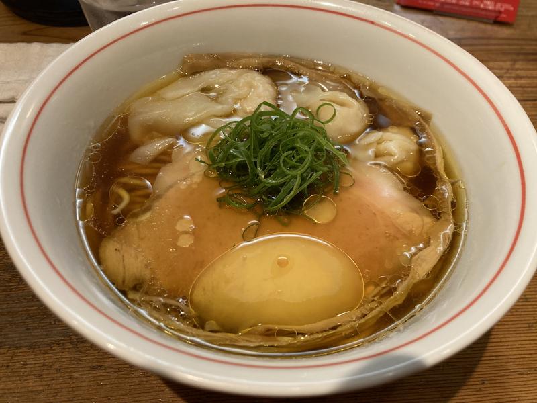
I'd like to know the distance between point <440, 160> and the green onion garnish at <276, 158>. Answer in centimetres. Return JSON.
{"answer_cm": 7}
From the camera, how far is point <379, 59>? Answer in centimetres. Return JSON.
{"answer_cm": 30}
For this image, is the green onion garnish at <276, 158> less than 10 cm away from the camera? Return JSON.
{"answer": false}
